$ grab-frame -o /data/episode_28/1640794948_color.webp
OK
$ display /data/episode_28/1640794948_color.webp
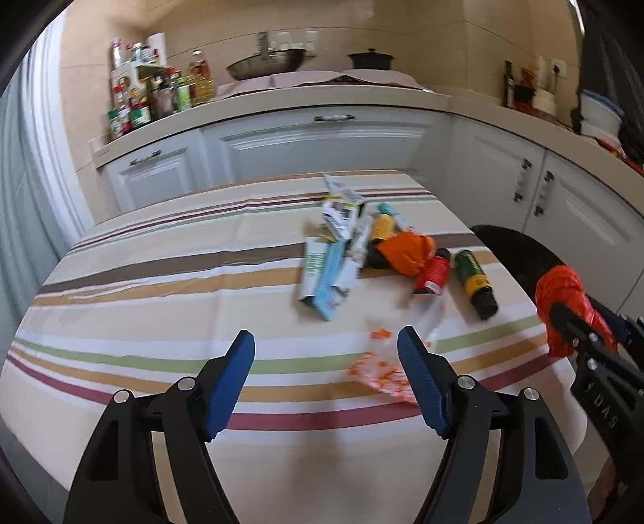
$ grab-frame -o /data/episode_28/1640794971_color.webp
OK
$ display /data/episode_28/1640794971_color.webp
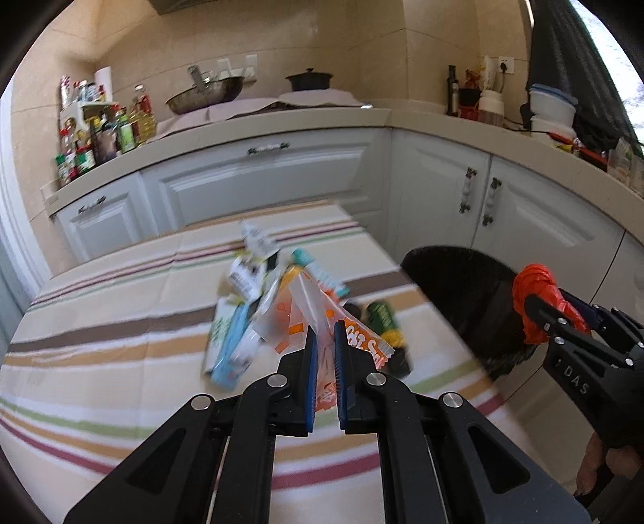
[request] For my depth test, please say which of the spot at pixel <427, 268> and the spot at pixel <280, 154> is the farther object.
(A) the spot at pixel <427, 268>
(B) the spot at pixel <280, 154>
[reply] B
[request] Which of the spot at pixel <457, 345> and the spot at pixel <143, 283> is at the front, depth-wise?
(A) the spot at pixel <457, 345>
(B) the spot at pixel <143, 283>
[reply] A
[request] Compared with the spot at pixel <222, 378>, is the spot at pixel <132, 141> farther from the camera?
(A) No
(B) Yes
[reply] B
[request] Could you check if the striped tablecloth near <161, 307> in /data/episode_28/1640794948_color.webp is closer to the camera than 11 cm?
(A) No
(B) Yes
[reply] A
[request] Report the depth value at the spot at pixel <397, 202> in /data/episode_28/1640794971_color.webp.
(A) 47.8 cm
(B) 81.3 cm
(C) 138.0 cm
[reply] B
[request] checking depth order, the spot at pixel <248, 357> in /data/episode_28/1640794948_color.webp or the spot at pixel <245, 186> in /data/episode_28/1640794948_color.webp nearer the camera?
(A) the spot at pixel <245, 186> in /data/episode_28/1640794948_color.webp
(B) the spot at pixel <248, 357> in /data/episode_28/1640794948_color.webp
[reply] B
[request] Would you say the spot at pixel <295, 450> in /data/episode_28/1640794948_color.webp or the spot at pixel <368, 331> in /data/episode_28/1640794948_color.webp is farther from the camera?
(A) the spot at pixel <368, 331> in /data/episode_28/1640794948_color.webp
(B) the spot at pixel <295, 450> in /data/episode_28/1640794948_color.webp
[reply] A
